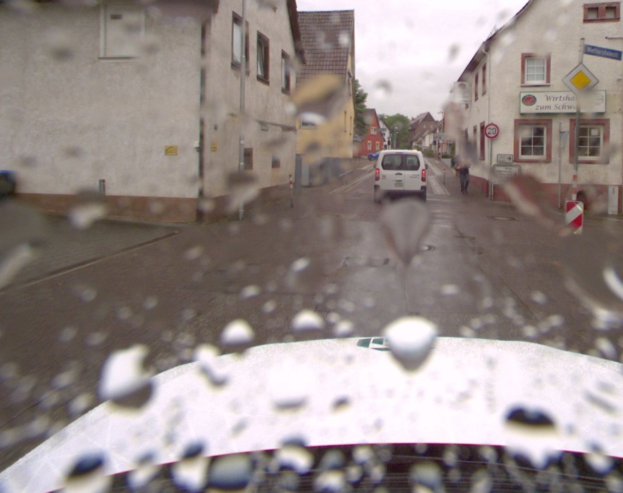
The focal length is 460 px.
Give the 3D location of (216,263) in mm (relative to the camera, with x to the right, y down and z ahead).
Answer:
(-1333, 188, 7316)

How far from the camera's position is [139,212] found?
1128 centimetres

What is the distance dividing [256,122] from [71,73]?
172 inches

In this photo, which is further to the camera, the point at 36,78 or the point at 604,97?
the point at 604,97

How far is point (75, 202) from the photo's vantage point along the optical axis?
38.4ft

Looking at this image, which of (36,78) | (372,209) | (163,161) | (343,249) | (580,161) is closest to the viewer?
(343,249)

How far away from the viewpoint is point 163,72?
10506 mm

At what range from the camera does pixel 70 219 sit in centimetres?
1132

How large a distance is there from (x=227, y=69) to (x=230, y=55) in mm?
436

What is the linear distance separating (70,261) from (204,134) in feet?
14.0

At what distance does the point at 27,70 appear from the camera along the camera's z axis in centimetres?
1141

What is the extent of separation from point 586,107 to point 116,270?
15612 millimetres

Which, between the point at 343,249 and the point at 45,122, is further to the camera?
the point at 45,122

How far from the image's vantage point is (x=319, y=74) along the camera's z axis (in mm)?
26385

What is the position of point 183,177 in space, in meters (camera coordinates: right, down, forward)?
(-2.77, -1.58, 10.84)

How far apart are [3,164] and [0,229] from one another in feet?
9.54

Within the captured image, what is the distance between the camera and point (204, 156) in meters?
10.6

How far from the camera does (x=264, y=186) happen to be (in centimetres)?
1422

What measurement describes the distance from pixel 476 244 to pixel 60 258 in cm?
621

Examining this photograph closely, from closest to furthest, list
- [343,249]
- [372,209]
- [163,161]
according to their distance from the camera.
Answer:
1. [343,249]
2. [163,161]
3. [372,209]

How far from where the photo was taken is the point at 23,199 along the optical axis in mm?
11984

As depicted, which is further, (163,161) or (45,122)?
(45,122)

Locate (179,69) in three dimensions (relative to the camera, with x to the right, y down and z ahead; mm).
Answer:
(-2895, -3890, 10395)
